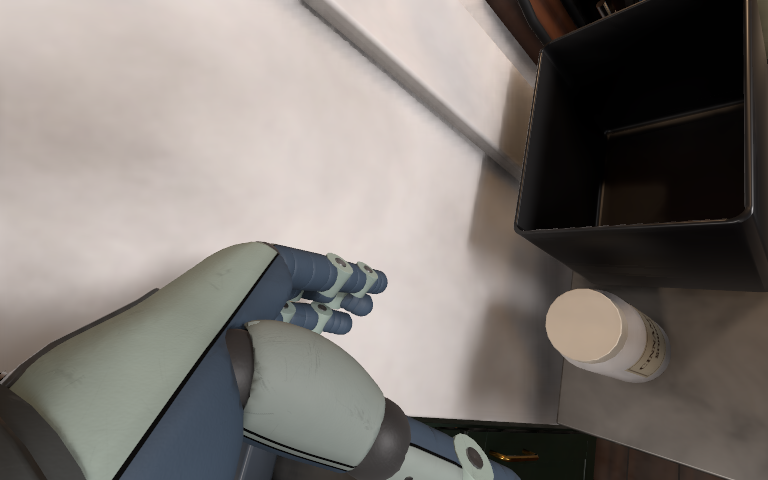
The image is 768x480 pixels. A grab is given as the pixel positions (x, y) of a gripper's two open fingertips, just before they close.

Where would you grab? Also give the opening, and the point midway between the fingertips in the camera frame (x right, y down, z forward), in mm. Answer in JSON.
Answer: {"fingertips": [[587, 284], [613, 386]], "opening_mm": 85, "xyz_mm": [182, 78, 317]}

